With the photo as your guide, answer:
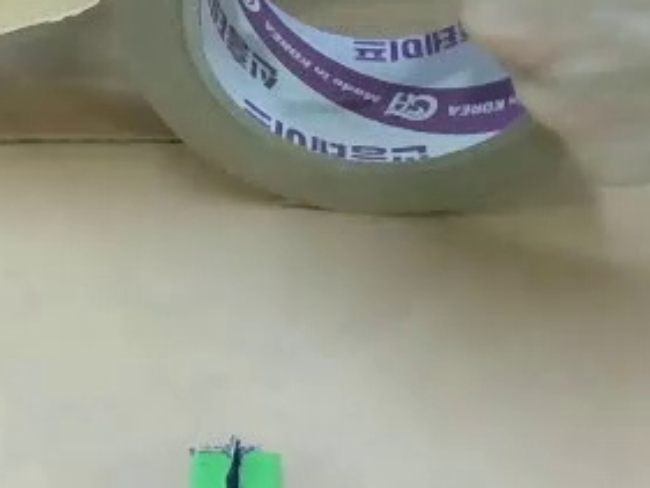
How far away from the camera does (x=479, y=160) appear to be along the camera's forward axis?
20.7cm

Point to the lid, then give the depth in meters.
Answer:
(28, 341), 0.187 meters

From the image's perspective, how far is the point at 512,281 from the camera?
20.3cm

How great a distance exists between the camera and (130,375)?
0.183 metres

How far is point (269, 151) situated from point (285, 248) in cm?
2.4

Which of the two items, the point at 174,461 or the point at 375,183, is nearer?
the point at 174,461

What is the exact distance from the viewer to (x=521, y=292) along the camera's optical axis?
0.659 ft

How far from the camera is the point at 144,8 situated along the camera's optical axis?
17.6cm

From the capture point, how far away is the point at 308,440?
0.175 metres

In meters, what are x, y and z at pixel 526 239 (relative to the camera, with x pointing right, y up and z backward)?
(0.052, 0.001, -0.212)

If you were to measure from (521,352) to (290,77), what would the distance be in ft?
0.278

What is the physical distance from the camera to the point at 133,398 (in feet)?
0.588

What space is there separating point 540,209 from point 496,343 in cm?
4.5

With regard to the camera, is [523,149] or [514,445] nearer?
[514,445]

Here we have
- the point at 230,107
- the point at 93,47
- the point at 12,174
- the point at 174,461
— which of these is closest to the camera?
the point at 174,461

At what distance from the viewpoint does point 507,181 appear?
8.37 inches

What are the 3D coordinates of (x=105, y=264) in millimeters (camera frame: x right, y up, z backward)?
(-54, -5, -202)

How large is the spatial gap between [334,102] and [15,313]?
9.3 centimetres
